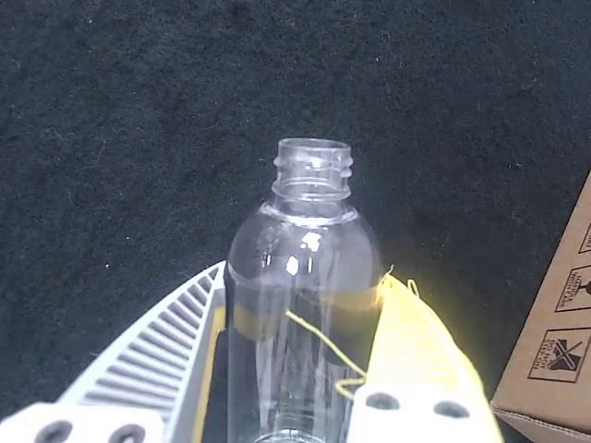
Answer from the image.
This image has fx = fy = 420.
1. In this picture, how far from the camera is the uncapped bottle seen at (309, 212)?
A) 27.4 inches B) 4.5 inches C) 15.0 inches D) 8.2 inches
B
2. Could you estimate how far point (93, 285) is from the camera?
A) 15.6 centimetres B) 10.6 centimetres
A
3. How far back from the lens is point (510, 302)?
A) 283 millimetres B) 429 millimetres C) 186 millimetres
C
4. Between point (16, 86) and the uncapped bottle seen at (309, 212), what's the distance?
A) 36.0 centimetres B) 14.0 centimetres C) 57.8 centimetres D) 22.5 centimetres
B
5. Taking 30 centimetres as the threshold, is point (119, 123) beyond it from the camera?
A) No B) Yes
A
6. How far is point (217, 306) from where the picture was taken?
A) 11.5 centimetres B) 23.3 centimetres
A
